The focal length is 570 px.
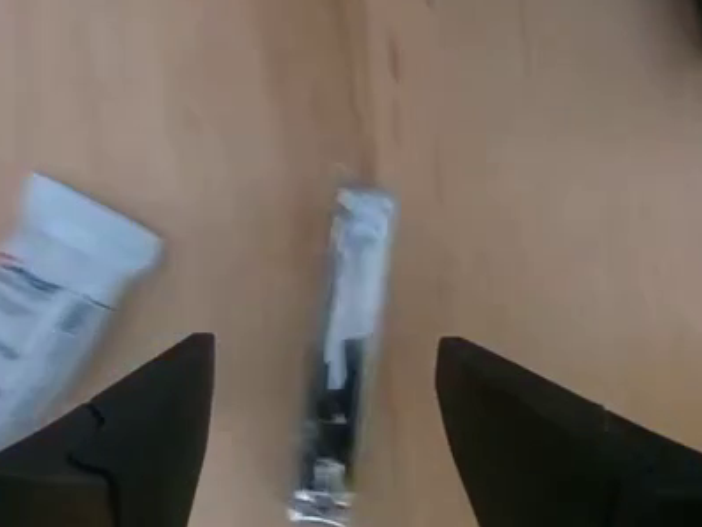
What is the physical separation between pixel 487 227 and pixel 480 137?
0.072ft

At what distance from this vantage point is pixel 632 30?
0.147m

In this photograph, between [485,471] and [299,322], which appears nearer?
[485,471]

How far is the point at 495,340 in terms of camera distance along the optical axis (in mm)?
146

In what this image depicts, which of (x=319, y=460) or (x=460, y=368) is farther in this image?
(x=319, y=460)

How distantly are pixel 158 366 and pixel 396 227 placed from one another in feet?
0.240

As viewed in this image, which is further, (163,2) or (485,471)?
(163,2)

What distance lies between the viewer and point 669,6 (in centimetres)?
14.8

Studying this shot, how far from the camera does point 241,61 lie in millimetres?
136

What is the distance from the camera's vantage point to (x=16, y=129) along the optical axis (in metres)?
0.129

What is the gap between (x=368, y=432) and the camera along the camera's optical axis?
0.142 meters

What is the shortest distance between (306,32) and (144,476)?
0.109 m

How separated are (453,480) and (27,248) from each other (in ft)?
0.378

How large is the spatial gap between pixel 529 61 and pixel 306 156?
0.193 ft

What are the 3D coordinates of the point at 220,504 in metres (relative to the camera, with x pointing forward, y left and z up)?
(0.138, 0.032, -0.059)

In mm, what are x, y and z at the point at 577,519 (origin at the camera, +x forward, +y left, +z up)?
(69, -25, -29)

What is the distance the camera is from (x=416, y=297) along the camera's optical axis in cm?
14.3

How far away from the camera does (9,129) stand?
129mm

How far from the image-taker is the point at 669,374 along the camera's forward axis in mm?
151

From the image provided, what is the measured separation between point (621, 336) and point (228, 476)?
0.102 meters

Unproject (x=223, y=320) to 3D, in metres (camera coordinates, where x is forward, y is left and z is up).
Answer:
(0.137, 0.031, -0.014)
